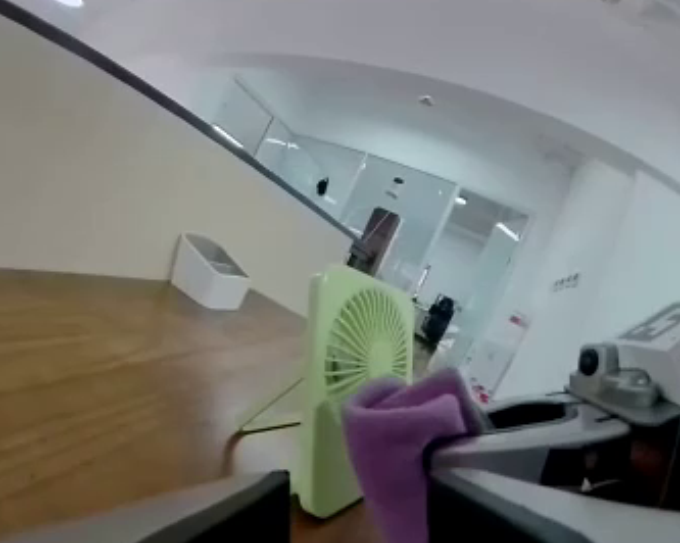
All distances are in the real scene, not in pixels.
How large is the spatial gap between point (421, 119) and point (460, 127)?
0.50 metres

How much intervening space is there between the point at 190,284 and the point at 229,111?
155.04 inches

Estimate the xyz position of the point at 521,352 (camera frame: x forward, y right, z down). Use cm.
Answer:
(216.1, 145.9, 61.6)

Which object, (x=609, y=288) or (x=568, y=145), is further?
(x=568, y=145)

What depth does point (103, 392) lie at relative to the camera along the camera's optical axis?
7.40 inches

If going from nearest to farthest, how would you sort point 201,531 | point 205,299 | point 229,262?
1. point 201,531
2. point 205,299
3. point 229,262

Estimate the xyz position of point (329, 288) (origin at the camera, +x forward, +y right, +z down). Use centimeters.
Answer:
(18.6, -0.6, 1.0)

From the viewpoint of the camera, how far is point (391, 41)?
6.409ft

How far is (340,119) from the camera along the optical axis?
4194mm

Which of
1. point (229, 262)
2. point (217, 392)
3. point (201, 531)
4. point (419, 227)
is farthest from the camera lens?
point (419, 227)

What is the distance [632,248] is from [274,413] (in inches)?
77.91

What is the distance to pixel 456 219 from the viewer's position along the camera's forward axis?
3.84 metres

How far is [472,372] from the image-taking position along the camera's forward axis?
98.76 inches

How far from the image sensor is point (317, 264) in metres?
1.04

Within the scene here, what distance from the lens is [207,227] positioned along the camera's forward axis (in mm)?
566

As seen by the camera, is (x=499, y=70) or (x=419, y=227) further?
(x=419, y=227)

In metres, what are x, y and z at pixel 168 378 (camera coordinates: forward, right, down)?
(0.248, -0.156, 0.091)

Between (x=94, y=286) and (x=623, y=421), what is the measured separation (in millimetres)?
529

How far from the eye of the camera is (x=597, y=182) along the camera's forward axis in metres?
2.10

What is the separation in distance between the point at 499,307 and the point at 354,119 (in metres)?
3.08

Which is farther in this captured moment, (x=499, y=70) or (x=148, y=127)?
(x=499, y=70)

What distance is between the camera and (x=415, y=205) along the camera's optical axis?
3.81m

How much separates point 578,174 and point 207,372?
3969mm
